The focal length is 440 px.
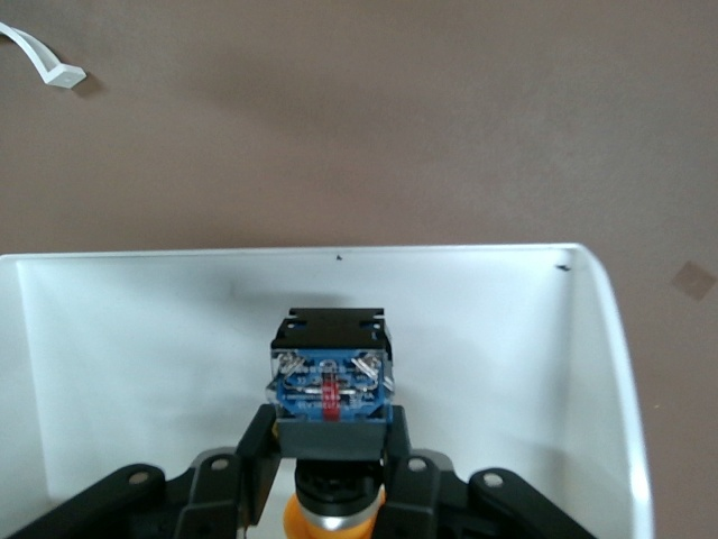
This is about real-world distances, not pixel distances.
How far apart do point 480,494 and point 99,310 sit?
0.189 m

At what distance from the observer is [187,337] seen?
0.209 metres

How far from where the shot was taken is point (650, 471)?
39.4cm

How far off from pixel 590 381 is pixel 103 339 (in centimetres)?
22.2

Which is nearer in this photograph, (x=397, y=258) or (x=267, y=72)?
(x=397, y=258)

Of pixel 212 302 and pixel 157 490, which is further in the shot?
pixel 212 302

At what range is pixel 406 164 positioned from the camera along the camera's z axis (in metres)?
0.378

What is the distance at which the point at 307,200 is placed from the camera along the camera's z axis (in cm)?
39.4

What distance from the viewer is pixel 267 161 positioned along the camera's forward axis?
1.288 ft

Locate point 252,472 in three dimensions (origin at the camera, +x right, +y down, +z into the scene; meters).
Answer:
(-0.031, 0.057, 0.123)

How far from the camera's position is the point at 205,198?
1.328ft

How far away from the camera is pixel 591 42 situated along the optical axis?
34.6 cm

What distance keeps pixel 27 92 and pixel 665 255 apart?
598 millimetres

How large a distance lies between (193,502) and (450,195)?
1.060 ft

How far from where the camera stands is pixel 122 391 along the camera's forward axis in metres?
0.220

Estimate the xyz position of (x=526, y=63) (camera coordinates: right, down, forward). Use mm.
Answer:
(136, -171, 355)

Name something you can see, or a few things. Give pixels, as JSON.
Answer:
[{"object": "yellow button", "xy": [325, 524]}]

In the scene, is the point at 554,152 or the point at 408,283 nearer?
the point at 408,283
